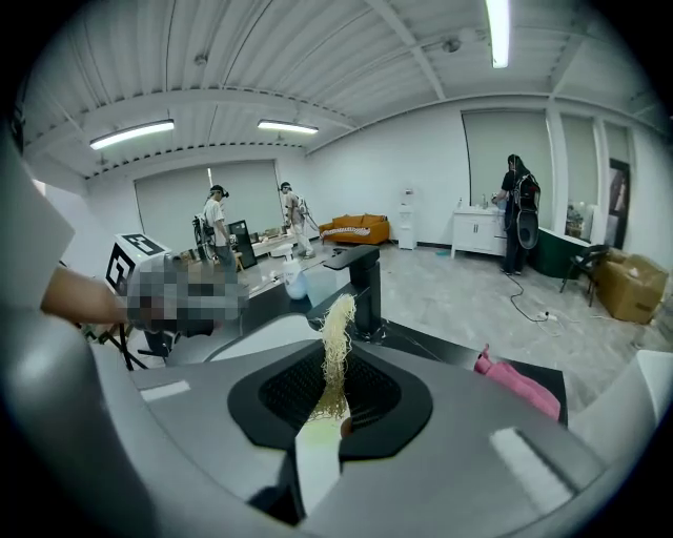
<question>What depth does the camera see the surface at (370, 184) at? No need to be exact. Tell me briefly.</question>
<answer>In camera coordinates, the surface at (370, 184) has a depth of 343 cm.</answer>
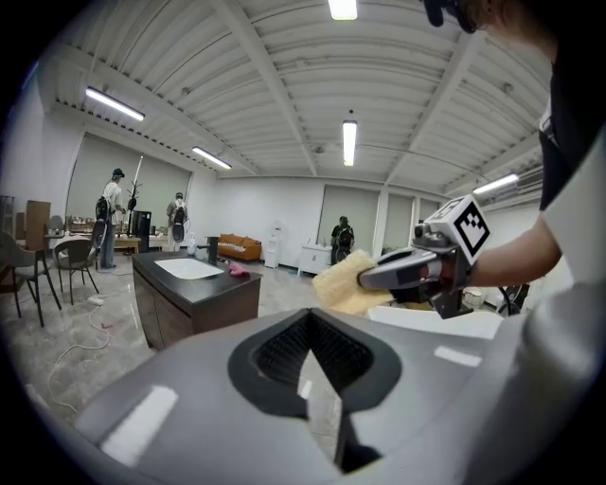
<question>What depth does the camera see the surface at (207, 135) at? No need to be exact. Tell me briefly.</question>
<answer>In camera coordinates, the surface at (207, 135) has a depth of 223 cm.</answer>
